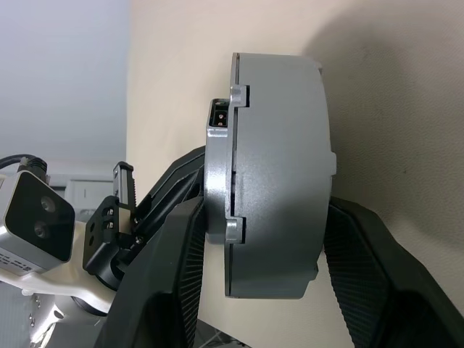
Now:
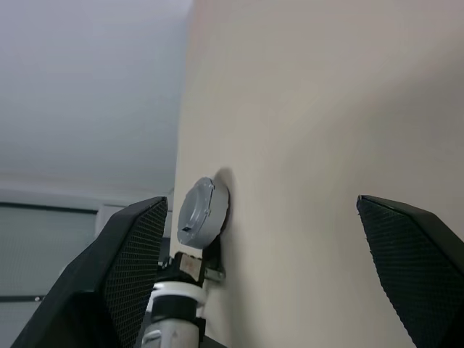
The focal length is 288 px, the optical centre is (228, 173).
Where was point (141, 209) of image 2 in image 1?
on the gripper
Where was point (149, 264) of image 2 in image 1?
on the gripper
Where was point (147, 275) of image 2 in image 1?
on the gripper
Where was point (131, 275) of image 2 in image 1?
on the gripper
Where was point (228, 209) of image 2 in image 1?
hidden
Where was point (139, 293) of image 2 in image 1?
on the gripper
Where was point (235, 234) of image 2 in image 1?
hidden
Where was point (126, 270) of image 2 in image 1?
on the gripper
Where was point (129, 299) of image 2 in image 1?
on the gripper
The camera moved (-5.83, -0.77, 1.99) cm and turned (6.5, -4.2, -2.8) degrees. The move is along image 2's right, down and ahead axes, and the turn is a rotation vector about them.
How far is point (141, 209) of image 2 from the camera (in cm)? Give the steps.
Same point in image 1: it moves with the camera, so can't triangulate
Depth by eye ≈ 8.0 cm
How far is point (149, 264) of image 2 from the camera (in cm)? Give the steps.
Same point in image 1: it moves with the camera, so can't triangulate
Depth by eye ≈ 8.3 cm
